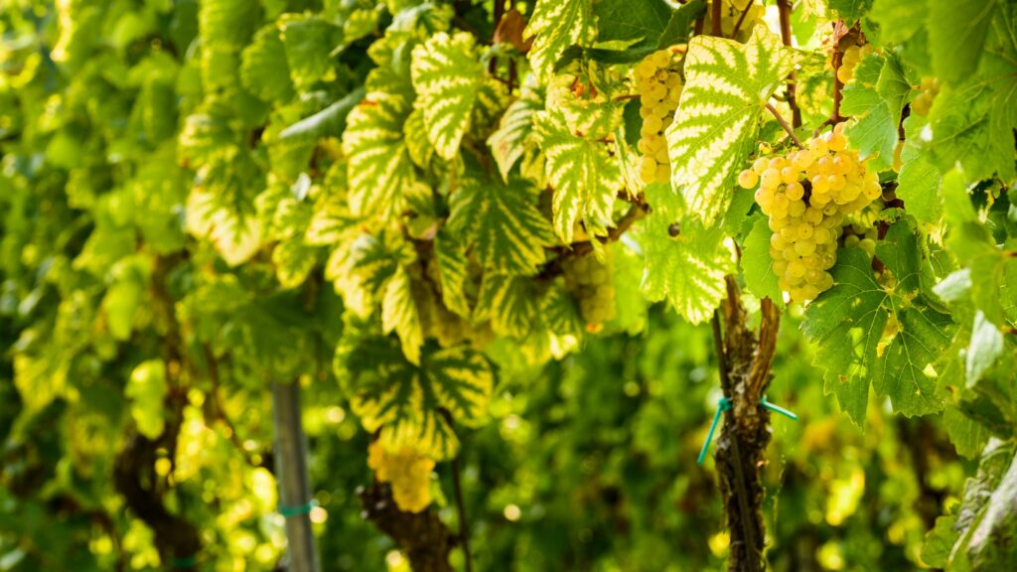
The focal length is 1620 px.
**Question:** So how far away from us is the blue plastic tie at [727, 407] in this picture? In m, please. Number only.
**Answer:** 1.48

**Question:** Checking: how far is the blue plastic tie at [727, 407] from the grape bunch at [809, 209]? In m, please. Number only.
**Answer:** 0.43

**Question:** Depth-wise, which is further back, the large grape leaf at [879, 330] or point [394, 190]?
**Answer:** point [394, 190]

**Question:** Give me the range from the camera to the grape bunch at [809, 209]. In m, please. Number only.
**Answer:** 1.08

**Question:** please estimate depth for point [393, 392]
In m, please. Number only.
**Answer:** 1.76

